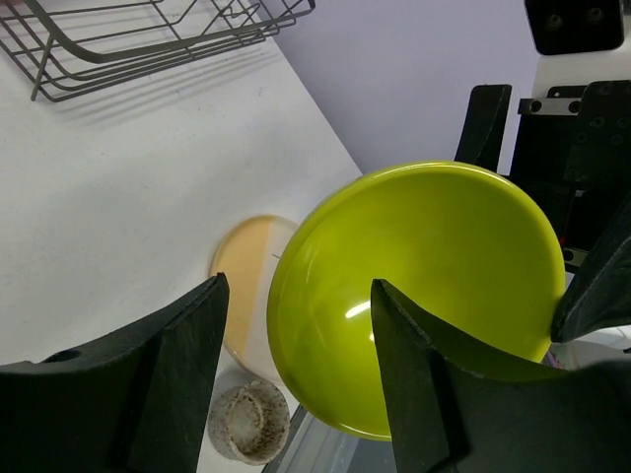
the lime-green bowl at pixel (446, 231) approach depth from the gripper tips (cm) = 2.3
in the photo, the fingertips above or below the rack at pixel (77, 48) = below
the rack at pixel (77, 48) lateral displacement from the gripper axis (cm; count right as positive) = -16.5
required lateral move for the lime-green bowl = right
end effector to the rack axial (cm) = 19.3
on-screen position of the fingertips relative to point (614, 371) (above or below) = above
